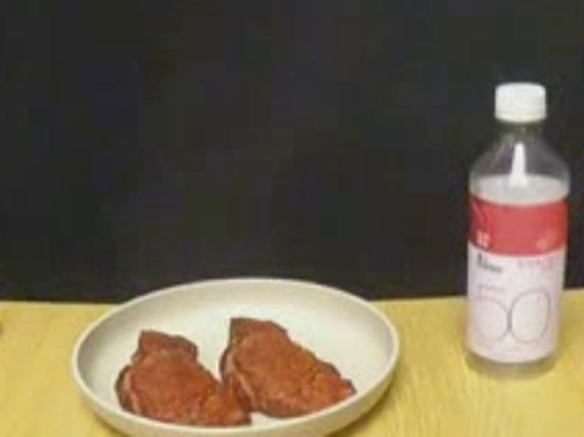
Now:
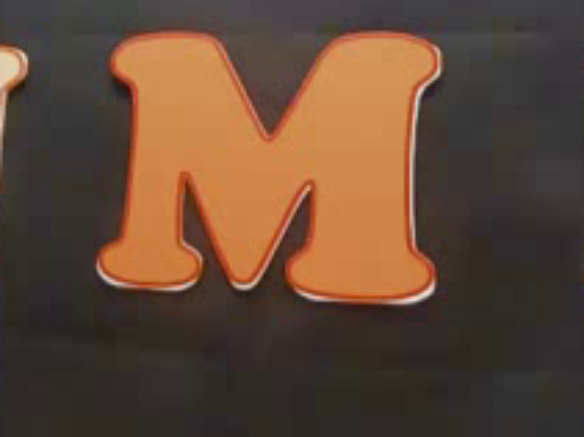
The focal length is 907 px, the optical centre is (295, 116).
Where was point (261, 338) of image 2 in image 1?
out of view
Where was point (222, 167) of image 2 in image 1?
out of view
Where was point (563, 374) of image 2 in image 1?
out of view
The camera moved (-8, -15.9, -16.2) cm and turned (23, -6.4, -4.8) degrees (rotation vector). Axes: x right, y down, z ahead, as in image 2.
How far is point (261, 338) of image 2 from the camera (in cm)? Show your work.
In image 1: out of view, so can't triangulate
Depth ≈ 86.0 cm
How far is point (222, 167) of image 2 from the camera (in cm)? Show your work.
In image 1: out of view, so can't triangulate
Depth ≈ 91.0 cm
